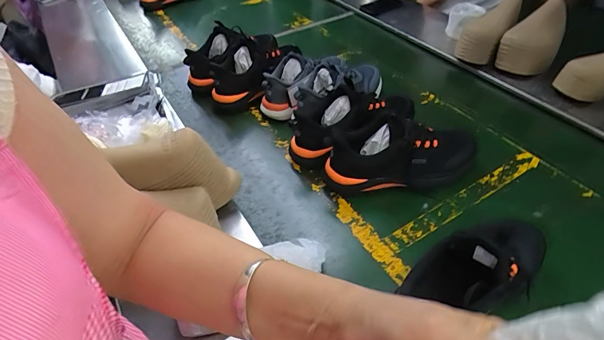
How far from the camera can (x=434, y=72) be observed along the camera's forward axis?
1141mm

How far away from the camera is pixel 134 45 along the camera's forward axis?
1280 mm

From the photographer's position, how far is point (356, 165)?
0.670 meters

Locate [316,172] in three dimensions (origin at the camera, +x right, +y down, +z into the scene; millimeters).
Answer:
(30, 5, 752)

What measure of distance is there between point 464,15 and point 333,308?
1048mm

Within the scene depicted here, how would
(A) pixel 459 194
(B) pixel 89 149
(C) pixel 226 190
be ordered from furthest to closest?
1. (A) pixel 459 194
2. (C) pixel 226 190
3. (B) pixel 89 149

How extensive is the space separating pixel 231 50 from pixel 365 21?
576 millimetres

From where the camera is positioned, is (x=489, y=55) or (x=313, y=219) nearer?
(x=313, y=219)

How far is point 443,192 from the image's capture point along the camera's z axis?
27.16 inches

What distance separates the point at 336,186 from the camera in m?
0.709

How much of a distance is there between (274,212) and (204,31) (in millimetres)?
1119

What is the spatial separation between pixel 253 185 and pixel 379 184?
26.0 centimetres

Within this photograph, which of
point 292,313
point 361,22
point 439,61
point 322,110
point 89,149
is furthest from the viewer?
point 361,22

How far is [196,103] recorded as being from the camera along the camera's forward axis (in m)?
0.998

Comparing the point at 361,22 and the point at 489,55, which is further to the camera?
the point at 361,22

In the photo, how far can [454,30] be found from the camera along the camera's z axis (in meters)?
1.059

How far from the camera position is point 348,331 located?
0.629ft

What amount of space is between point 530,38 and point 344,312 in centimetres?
104.7

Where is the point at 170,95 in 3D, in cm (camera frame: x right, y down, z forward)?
(-36.9, -20.7, 99.7)

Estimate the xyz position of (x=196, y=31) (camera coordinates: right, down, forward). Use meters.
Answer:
(-0.455, -0.595, 1.535)

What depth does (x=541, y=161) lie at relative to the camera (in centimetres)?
75.0

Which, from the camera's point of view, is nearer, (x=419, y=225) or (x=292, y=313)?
(x=292, y=313)

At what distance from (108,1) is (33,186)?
71.94 inches
